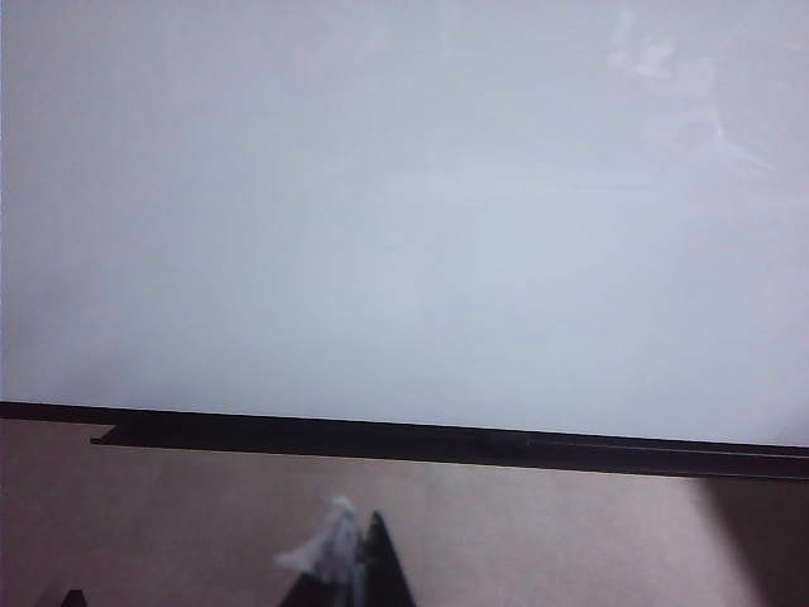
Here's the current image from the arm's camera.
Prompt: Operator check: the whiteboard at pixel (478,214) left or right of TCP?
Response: right

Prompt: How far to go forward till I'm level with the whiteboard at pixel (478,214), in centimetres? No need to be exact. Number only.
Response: 29

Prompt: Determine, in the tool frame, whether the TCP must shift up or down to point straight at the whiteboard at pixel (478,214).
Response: down

